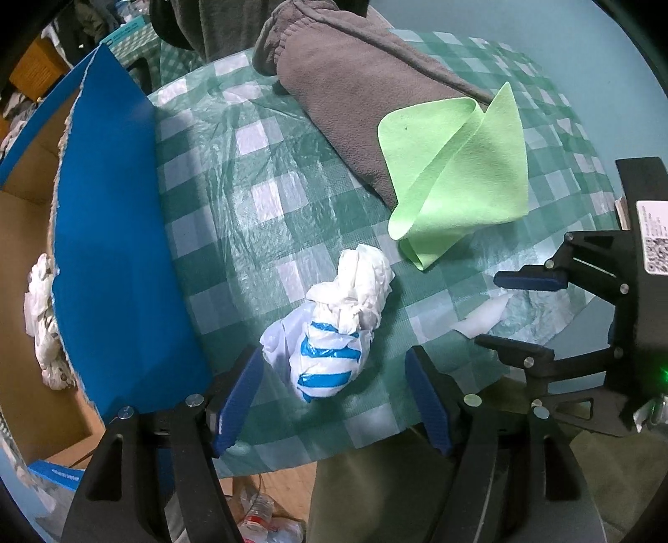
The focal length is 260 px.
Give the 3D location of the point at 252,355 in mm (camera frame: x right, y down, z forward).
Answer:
(-34, 31, 103)

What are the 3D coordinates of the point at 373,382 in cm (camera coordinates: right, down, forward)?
(2.7, 6.8, 16.3)

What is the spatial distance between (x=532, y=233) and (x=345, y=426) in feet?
0.740

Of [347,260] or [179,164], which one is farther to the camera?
[179,164]

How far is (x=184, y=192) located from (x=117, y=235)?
8.1 cm

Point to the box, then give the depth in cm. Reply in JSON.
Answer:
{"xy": [113, 251], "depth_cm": 9.3}

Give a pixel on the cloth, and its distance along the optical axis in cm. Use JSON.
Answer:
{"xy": [455, 184], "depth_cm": 12.4}

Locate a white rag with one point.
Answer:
(40,309)

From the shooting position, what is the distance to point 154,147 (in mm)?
166

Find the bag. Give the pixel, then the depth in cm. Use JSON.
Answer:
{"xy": [338, 326], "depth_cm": 12.1}

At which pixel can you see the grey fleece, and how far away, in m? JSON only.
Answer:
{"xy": [359, 92], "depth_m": 0.120}

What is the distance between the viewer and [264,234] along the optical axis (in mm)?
167

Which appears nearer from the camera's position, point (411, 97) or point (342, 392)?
point (411, 97)

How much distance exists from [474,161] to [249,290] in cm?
15.9

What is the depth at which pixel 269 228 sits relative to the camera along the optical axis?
16.8 cm

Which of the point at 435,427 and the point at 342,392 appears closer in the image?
the point at 435,427

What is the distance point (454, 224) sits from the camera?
133 mm

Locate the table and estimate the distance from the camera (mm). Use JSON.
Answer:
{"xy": [259, 201], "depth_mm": 169}

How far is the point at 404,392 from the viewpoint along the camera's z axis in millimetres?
163

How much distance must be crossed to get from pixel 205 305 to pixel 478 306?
198mm

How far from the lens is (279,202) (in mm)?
169

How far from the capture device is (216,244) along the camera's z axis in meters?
0.165

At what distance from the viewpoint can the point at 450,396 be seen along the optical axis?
0.075m
